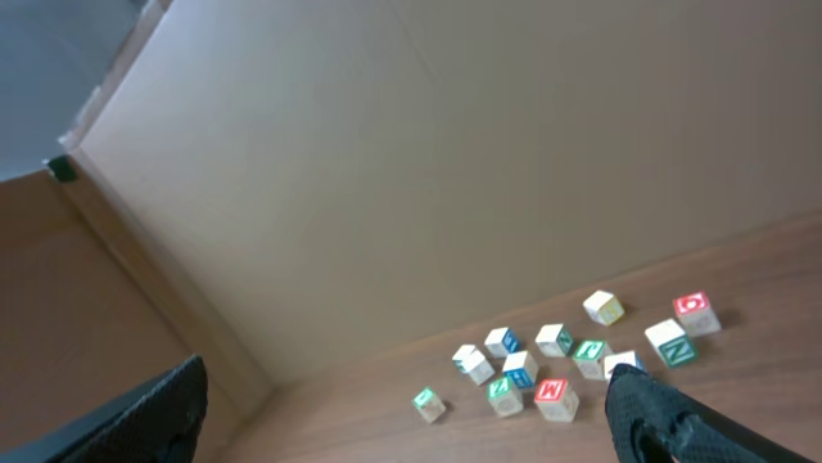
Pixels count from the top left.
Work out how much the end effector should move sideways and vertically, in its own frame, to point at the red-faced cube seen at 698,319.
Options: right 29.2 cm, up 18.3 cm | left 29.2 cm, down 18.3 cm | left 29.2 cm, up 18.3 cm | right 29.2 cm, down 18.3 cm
right 29.2 cm, down 18.3 cm
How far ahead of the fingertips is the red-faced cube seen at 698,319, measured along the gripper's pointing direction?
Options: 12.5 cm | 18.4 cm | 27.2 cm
27.2 cm
